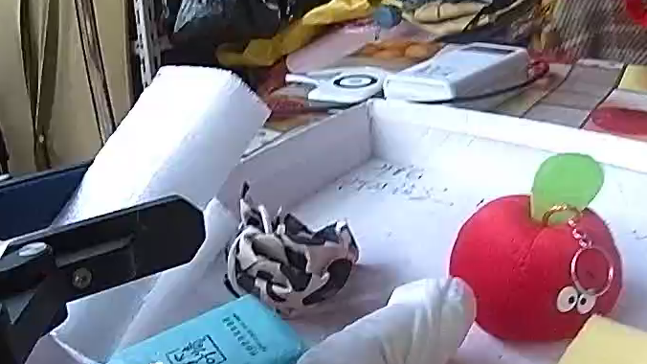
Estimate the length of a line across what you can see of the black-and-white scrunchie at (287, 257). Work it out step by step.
Real size ≈ 5.3 cm
Opposite edges: (233, 240), (347, 280)
Size in the image = √((347 − 233)² + (280 − 240)²) = 121 px
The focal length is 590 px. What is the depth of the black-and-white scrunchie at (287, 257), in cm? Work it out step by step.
Distance from the camera = focal length × real size ÷ size in the image = 590 × 5.3 ÷ 121 = 25.8 cm
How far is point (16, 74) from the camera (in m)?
1.320
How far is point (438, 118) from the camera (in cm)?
37.9
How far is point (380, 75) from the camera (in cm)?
56.4
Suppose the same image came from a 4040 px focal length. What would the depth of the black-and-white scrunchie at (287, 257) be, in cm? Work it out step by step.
Distance from the camera = focal length × real size ÷ size in the image = 4040 × 5.3 ÷ 121 = 177.0 cm
